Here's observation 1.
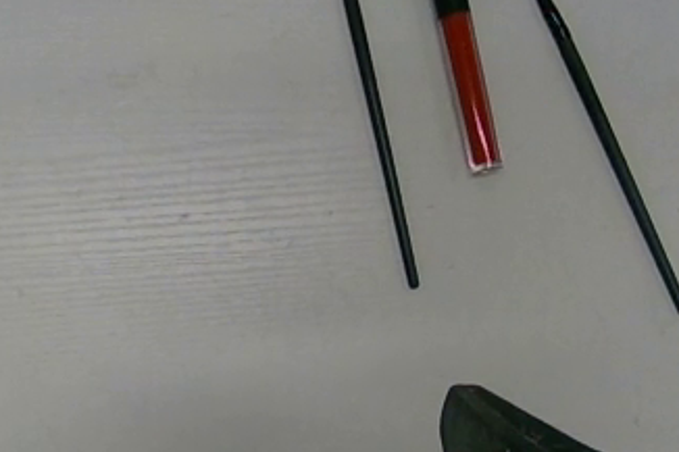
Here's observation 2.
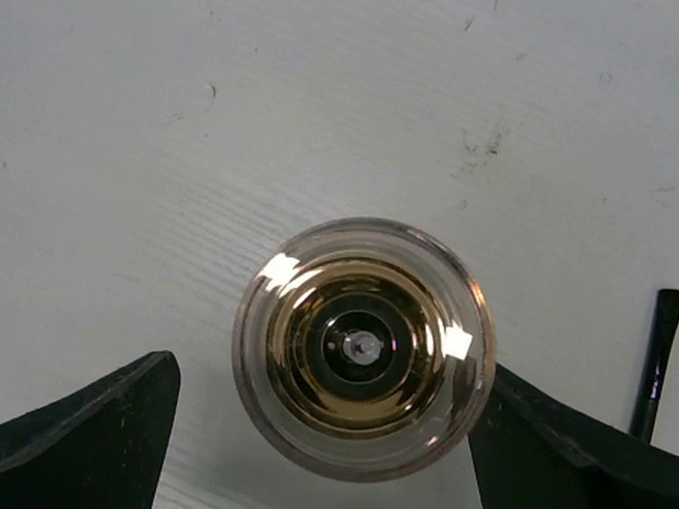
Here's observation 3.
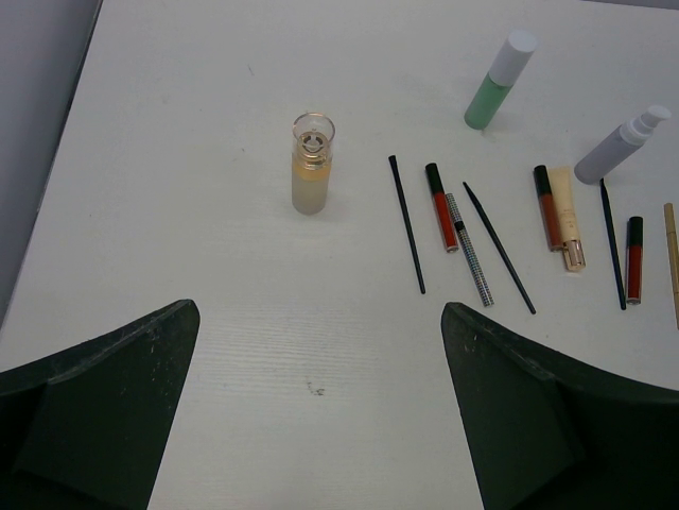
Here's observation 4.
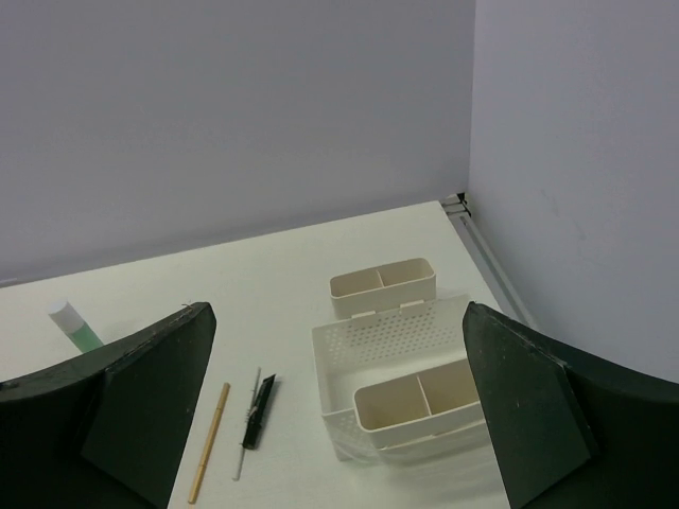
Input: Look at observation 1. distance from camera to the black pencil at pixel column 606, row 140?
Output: Estimated at 33.7 cm.
